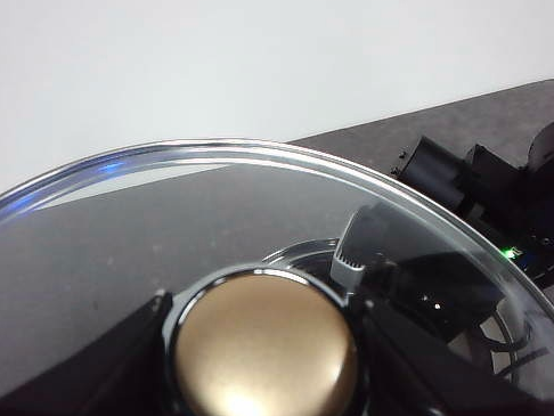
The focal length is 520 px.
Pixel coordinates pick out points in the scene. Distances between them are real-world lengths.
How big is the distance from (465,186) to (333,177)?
179mm

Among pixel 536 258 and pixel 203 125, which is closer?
pixel 536 258

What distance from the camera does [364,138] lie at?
0.962 metres

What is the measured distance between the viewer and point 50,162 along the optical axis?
802 millimetres

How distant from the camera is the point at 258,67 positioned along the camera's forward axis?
0.837m

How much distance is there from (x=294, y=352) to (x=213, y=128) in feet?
2.600

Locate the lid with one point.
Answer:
[117, 236]

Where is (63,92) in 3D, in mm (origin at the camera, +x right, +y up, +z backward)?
(-313, 169, -750)

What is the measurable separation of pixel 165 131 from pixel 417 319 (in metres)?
0.699

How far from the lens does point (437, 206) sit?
20.8 centimetres

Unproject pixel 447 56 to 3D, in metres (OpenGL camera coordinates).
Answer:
(0.311, 0.278, -0.957)

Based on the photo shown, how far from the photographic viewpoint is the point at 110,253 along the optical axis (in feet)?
0.706

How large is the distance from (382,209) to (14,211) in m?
0.144

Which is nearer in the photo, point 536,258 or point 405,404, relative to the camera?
point 405,404

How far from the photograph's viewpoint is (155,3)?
0.721 m

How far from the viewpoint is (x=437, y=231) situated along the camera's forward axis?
0.206 metres

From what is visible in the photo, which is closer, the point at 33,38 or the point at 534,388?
the point at 534,388

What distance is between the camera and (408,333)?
104 mm

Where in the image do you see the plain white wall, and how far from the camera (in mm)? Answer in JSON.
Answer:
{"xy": [231, 30], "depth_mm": 782}
